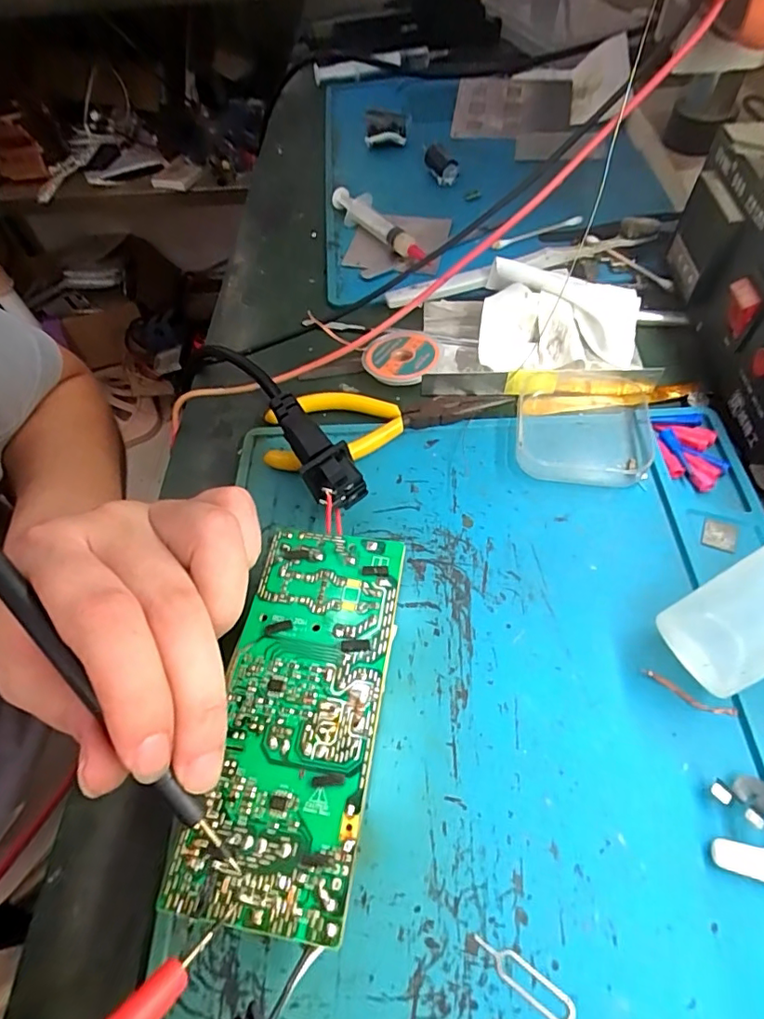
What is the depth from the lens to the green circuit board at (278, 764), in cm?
19.7
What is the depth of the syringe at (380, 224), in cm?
37.5
